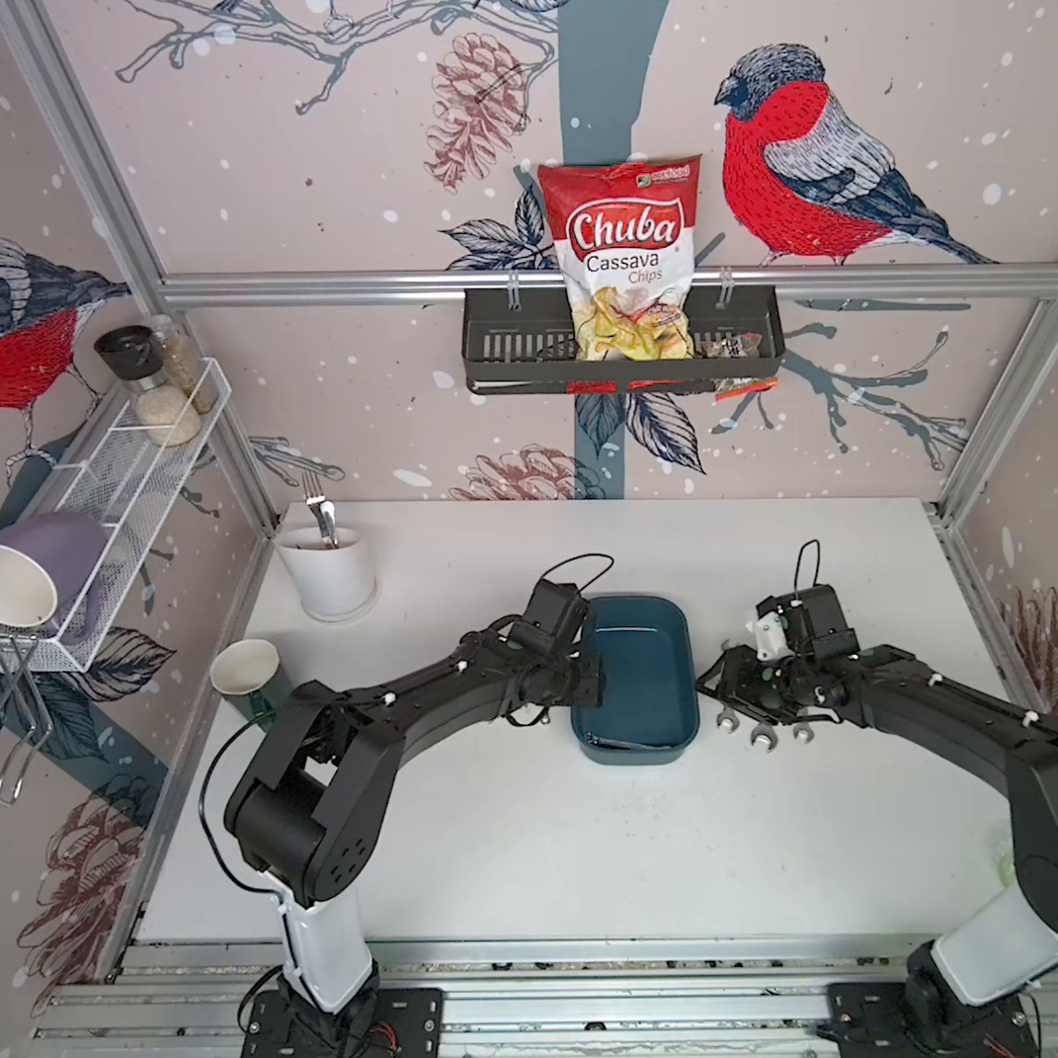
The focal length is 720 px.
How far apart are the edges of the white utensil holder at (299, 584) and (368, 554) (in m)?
0.121
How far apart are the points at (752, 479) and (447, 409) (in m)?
0.529
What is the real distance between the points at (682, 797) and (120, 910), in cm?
70.4
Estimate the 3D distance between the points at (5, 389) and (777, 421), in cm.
102.5
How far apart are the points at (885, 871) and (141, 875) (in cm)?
91.3
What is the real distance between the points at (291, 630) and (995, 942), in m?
0.942
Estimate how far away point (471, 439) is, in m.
1.182
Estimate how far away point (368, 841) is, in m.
0.519
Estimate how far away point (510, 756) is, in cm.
94.5
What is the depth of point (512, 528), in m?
1.259
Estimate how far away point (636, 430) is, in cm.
118.5
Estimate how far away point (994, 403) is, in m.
1.101
